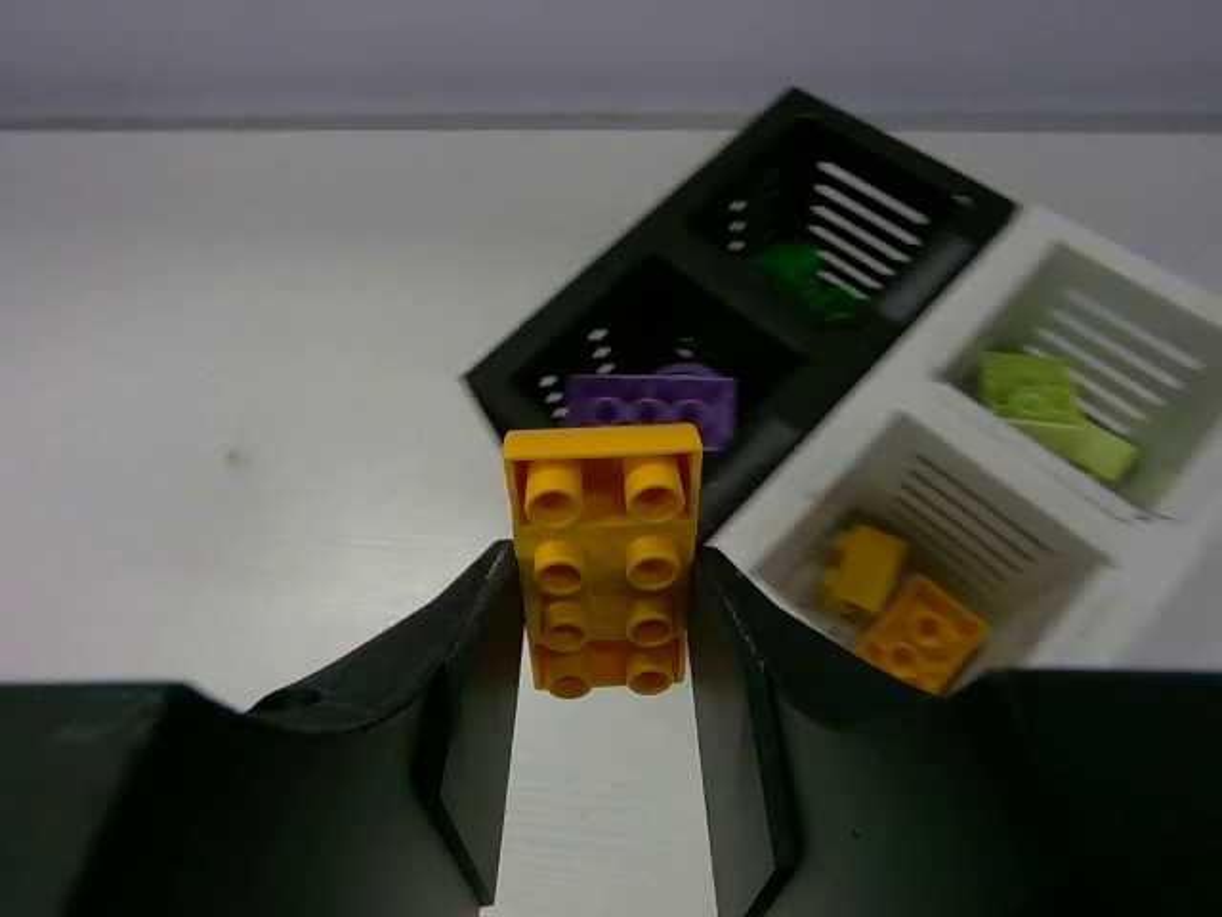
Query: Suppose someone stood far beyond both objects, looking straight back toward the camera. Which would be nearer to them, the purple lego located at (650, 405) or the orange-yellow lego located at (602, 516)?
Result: The purple lego
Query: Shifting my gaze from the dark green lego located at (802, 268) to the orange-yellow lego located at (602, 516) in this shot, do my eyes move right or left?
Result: Left
